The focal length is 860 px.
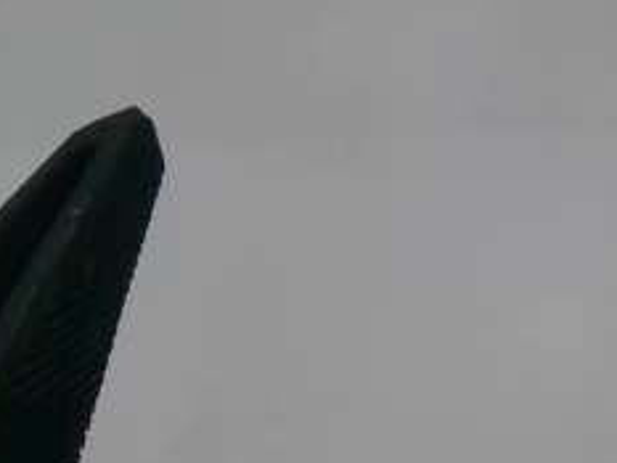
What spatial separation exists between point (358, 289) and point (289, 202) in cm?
4.7

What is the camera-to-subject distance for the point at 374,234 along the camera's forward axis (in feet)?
0.984

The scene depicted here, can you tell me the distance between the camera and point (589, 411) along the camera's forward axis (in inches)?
9.69

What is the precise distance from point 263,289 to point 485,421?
0.279ft

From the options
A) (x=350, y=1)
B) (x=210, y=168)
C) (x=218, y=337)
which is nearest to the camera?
(x=218, y=337)

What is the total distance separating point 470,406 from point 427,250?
0.201 feet

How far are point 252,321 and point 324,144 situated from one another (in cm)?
8.5

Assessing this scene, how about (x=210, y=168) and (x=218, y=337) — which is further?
(x=210, y=168)

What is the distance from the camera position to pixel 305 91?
355mm

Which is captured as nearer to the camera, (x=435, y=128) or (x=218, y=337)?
(x=218, y=337)

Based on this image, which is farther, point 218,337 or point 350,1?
point 350,1

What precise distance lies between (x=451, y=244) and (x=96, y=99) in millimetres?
162

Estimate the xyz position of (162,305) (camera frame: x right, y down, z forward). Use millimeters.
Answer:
(-45, 23, 287)

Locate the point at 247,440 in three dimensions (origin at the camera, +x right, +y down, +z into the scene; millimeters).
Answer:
(-16, 59, 252)

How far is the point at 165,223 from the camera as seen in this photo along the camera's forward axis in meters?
0.311

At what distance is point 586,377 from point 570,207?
0.070 meters

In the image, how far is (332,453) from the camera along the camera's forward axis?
0.246 m

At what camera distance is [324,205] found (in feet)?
1.020

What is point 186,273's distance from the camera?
0.295 m

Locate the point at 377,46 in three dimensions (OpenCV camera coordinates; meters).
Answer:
(0.031, -0.081, 0.374)

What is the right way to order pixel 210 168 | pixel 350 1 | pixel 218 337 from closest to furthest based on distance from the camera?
pixel 218 337
pixel 210 168
pixel 350 1

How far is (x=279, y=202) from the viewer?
0.314 m

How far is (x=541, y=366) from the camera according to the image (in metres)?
0.258
